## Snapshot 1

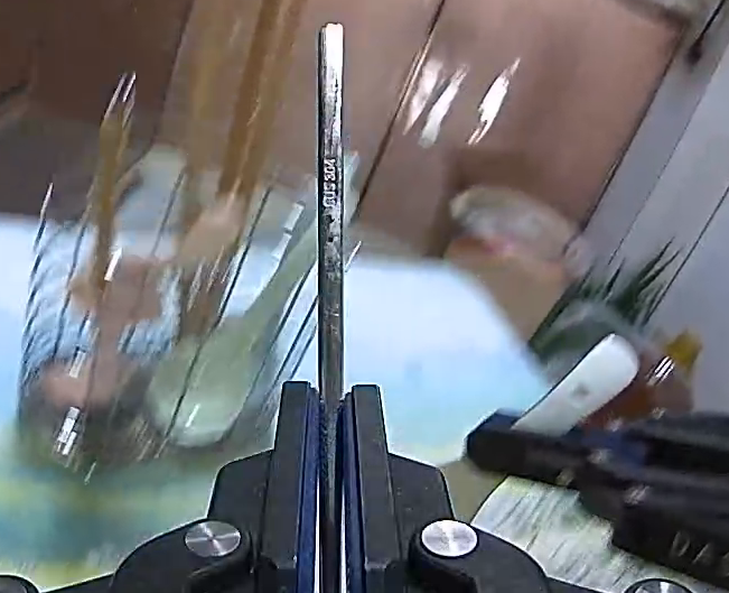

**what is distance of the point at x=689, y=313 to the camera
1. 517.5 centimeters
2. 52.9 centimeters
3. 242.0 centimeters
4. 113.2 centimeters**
4.

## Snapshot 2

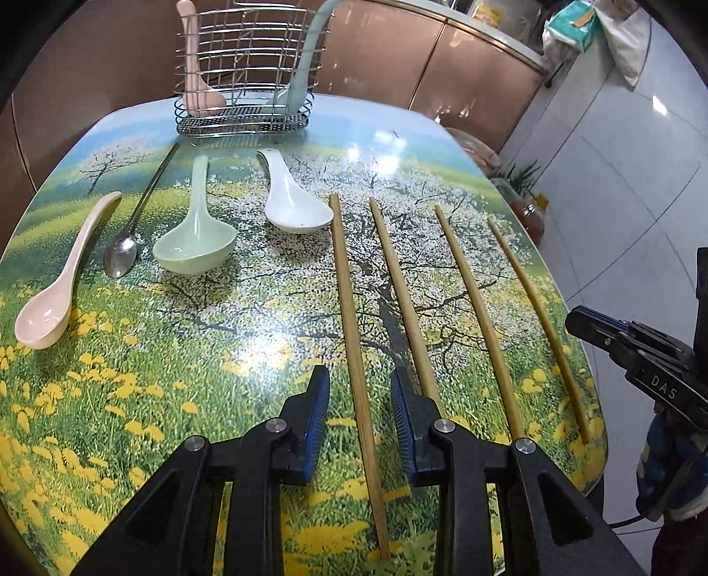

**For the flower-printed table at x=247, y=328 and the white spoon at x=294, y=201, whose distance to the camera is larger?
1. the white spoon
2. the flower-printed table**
1.

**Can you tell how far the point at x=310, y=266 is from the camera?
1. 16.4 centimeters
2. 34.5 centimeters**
1.

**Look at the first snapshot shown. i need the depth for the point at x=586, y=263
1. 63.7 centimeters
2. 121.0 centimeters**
2.

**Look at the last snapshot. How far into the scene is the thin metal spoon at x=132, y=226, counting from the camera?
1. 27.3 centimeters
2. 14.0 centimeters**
2.

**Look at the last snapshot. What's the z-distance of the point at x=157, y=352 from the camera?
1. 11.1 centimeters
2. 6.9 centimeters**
1.

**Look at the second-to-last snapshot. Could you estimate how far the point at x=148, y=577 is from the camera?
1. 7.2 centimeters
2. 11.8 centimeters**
1.

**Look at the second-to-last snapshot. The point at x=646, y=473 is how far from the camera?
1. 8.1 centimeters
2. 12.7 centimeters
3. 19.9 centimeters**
3.

